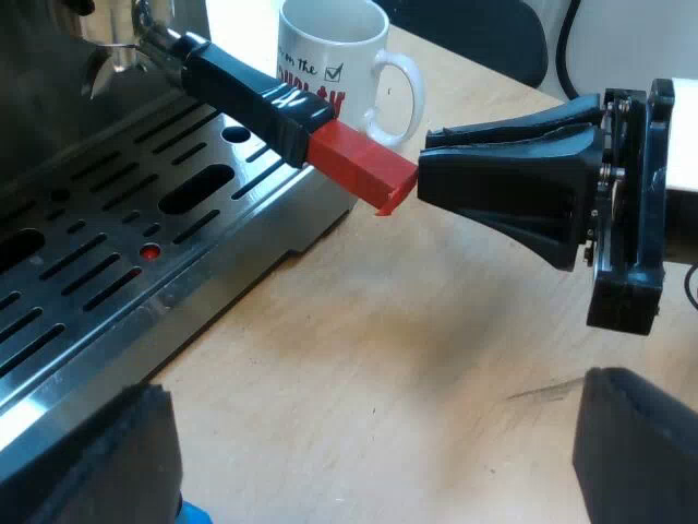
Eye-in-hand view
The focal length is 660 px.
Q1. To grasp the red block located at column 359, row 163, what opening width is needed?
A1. Somewhere near 2.4 cm.

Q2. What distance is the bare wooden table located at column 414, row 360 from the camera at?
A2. Its depth is about 40.6 cm.

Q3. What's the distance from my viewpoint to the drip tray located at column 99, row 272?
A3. About 34.8 cm.

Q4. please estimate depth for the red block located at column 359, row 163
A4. Approximately 27.4 cm.

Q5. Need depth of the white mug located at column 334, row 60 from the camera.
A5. It's roughly 46.9 cm from the lens.

